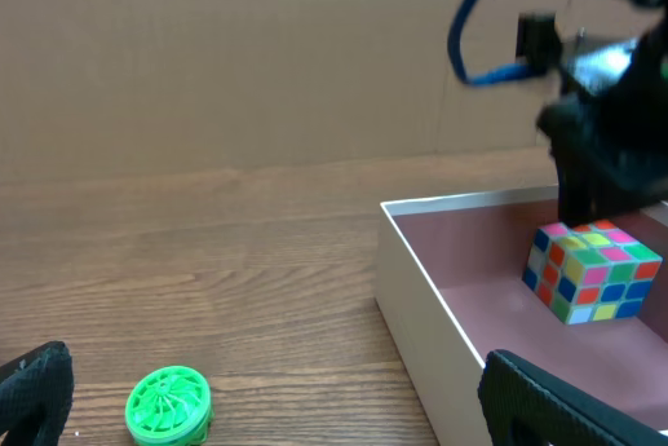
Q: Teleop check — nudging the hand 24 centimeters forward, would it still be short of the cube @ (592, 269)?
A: No
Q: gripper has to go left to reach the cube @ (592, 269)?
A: No
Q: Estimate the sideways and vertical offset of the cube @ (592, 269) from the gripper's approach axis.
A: Right 21.6 centimeters and down 8.7 centimeters
